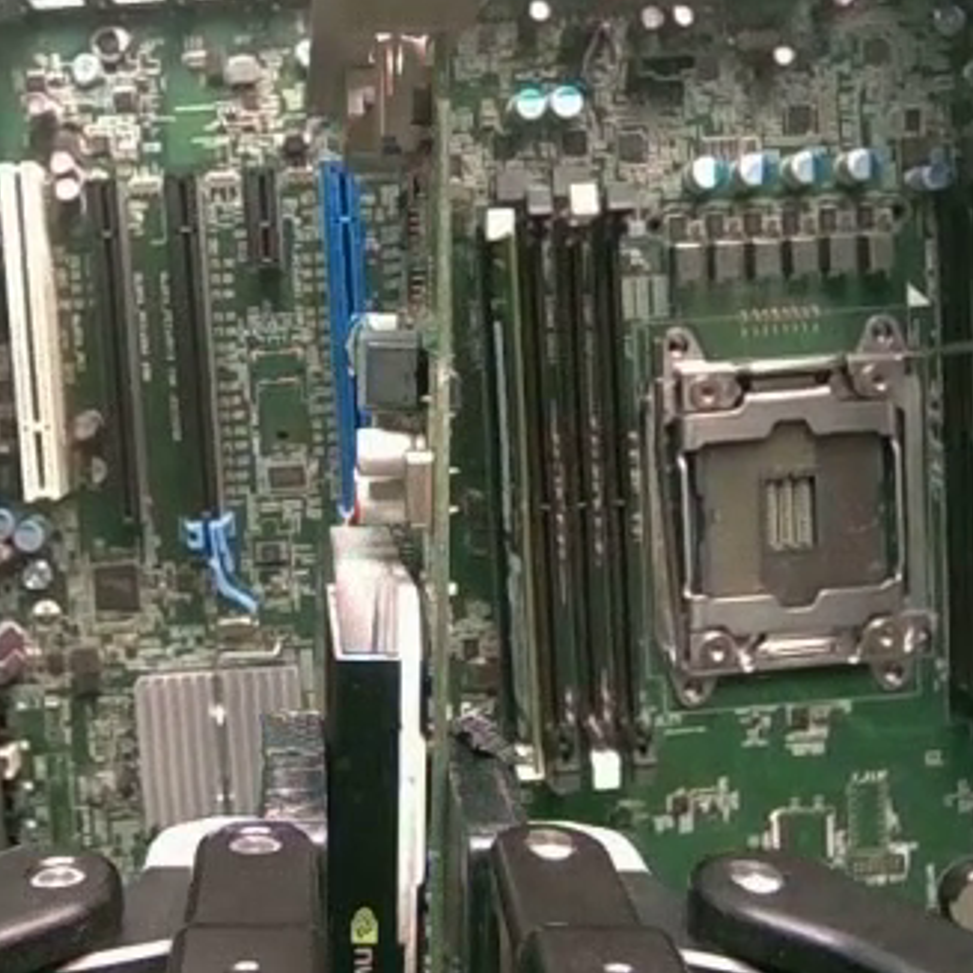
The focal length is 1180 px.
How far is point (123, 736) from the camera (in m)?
0.32
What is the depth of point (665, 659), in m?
0.32
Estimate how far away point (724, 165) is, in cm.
31.0
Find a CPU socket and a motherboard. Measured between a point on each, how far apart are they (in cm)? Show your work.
CPU socket: at (784, 450), depth ≈ 31.4 cm
Motherboard: at (724, 287), depth ≈ 31.3 cm
Offset in the image plane ≈ 4.7 cm
Depth offset = 31.4 − 31.3 = 0.1 cm
Total distance = √(offset in the image plane² + depth offset²) = √(4.7² + 0.1²) = 4.7 cm
